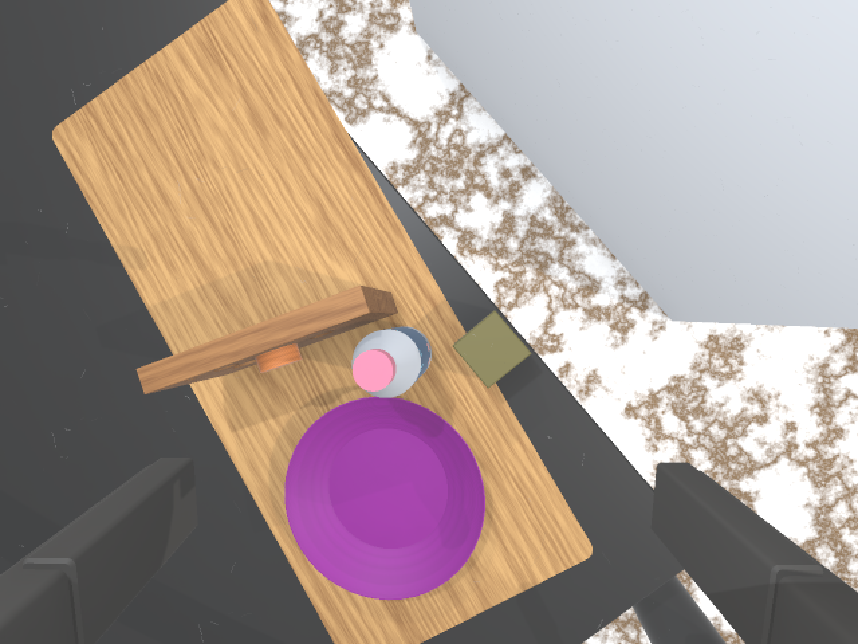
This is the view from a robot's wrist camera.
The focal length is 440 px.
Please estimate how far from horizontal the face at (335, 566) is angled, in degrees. 36°.
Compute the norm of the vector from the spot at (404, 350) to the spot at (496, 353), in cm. 9.4 cm.
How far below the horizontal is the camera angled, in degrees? 83°.
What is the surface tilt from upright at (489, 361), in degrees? 90°.
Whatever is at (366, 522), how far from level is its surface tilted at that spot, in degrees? 0°.
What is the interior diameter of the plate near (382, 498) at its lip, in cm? 19.8 cm.
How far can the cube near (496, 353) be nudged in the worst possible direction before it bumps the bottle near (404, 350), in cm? 2.5 cm.
